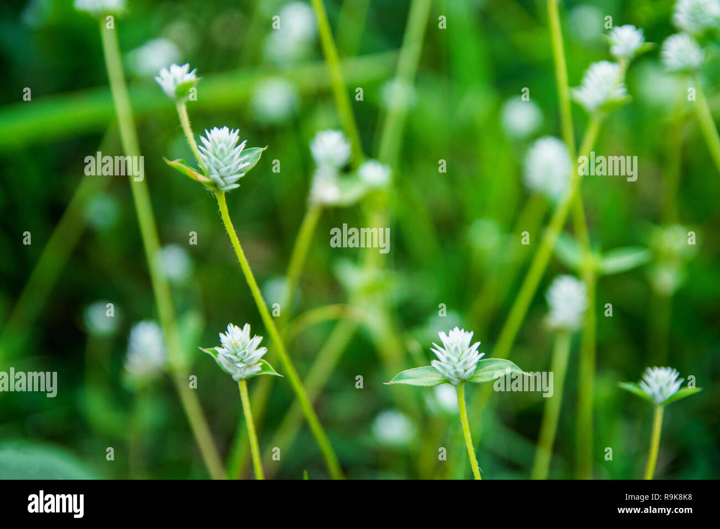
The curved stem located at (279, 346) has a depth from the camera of 0.227 m.
